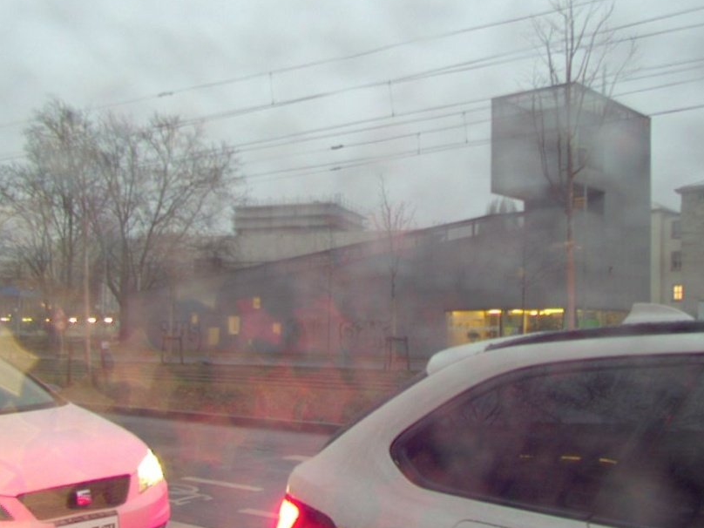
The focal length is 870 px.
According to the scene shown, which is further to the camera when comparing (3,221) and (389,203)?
(3,221)

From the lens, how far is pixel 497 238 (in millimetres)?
45597

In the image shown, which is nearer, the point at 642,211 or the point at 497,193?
the point at 497,193

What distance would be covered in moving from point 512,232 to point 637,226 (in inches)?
326

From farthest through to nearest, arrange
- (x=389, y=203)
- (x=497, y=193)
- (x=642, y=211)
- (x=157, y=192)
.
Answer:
1. (x=157, y=192)
2. (x=642, y=211)
3. (x=497, y=193)
4. (x=389, y=203)

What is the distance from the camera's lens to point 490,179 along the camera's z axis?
150 feet

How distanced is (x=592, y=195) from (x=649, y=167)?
6.14 meters

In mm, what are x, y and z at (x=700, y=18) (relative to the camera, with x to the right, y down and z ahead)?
(700, -477, 1801)

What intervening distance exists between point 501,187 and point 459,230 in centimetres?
323

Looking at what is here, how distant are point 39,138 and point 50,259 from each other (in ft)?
55.7

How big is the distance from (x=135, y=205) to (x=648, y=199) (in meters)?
42.0

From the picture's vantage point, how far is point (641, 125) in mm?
49577

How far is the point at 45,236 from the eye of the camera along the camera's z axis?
7026 cm

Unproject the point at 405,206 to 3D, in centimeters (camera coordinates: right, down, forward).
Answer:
(159, -168, 2626)

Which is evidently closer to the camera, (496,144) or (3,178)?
(496,144)

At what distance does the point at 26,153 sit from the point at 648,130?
43.5 m

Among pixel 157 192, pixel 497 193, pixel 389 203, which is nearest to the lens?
pixel 389 203

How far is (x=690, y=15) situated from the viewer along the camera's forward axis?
6.21ft

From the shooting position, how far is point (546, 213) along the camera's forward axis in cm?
4372

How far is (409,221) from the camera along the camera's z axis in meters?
26.1

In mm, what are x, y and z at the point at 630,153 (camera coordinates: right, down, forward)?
(15069, -5756, 48192)

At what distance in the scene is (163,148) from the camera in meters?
79.4

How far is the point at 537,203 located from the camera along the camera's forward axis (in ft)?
158
